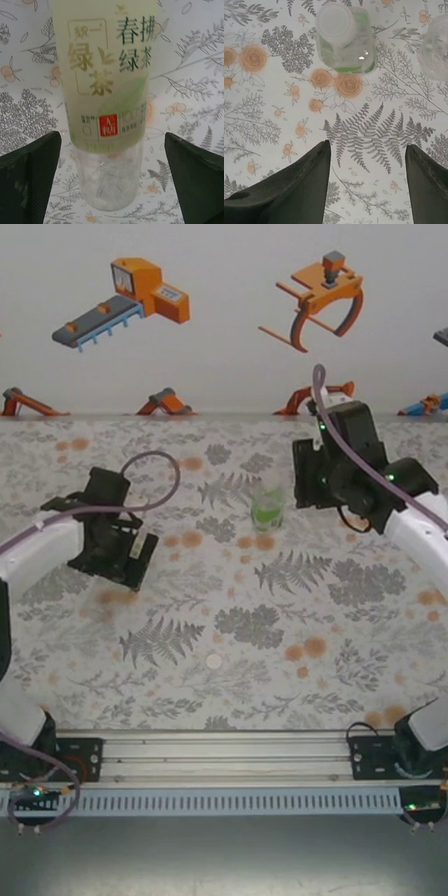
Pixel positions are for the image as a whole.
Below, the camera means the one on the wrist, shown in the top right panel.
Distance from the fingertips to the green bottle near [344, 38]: 11 cm.
